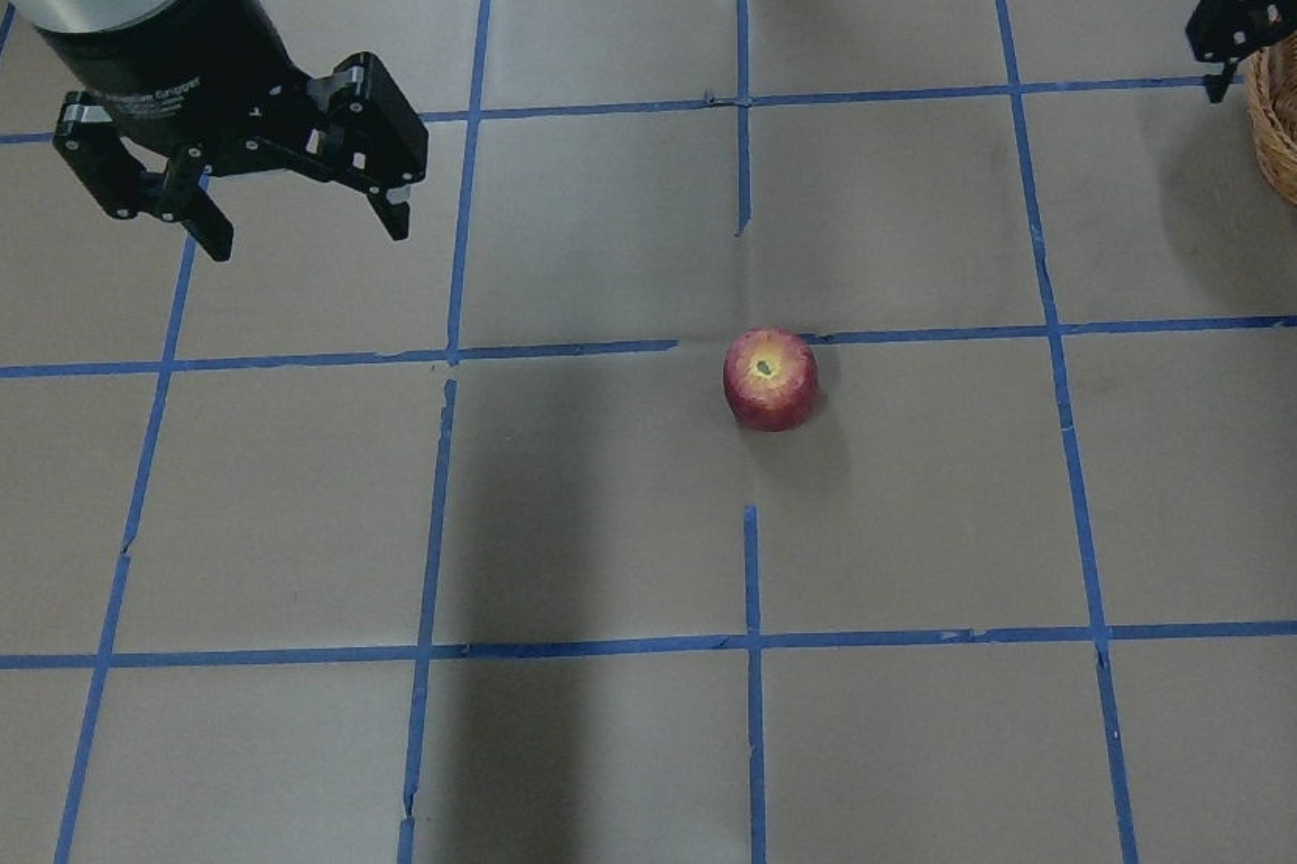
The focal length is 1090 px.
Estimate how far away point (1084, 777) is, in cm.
73.8
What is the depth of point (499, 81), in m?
1.003
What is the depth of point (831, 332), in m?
0.882
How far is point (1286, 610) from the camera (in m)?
0.774
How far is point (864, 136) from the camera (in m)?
0.955
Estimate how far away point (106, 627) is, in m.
0.816
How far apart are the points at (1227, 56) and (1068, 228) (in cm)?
23.2
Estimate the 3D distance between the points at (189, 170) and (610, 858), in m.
0.516
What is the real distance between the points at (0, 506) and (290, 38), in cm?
48.7
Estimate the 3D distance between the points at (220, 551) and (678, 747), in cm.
38.2
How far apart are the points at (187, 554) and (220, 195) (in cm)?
33.0
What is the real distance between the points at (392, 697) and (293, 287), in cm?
36.5
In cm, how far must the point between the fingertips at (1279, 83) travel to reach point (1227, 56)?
7.0
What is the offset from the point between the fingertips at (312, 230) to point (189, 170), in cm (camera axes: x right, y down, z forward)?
-2.7, -1.8, -7.2
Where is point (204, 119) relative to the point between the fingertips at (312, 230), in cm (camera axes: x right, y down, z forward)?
0.5, -2.9, -12.4
